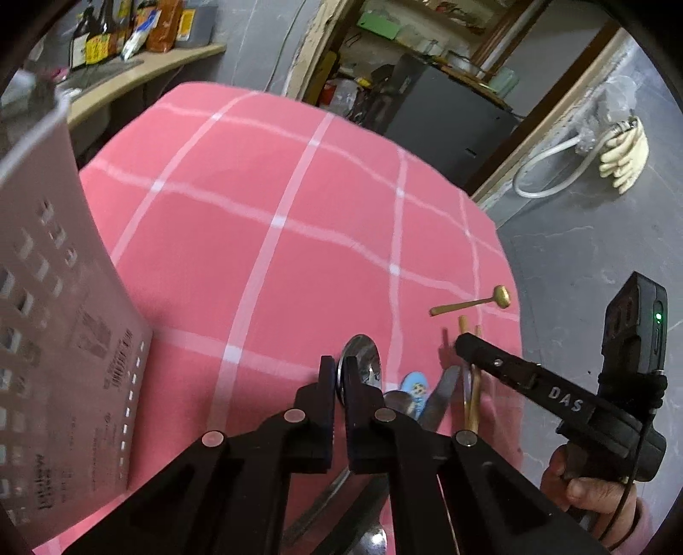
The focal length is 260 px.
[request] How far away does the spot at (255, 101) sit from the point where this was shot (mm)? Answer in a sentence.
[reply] The spot at (255, 101) appears at a camera distance of 233 millimeters.
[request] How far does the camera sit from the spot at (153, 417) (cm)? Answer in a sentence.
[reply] Along the camera's viewing axis, the spot at (153, 417) is 10.6 centimeters out.
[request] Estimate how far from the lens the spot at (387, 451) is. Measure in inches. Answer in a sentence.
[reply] The distance from the camera to the spot at (387, 451) is 2.4 inches.
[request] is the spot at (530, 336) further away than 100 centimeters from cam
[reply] no
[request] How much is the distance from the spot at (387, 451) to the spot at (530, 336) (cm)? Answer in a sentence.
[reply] As the crow flies, the spot at (387, 451) to the spot at (530, 336) is 75.7 centimeters.
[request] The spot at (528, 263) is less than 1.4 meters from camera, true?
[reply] yes
